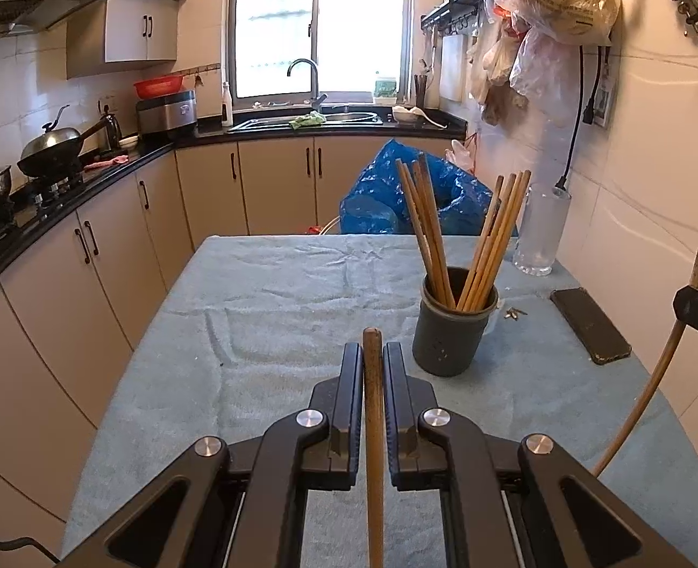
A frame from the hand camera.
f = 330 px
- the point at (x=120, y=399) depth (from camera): 30.4 centimetres
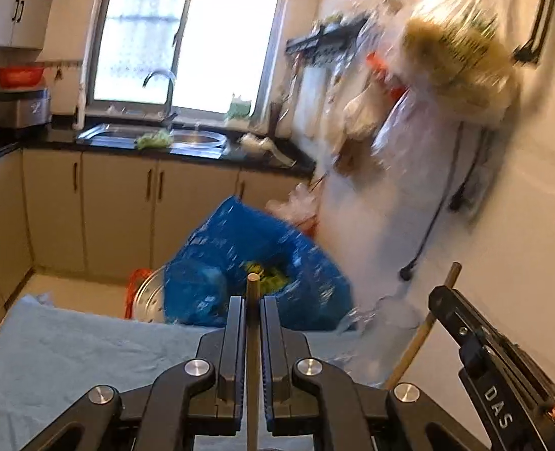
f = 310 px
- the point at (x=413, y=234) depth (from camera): 70.2 centimetres
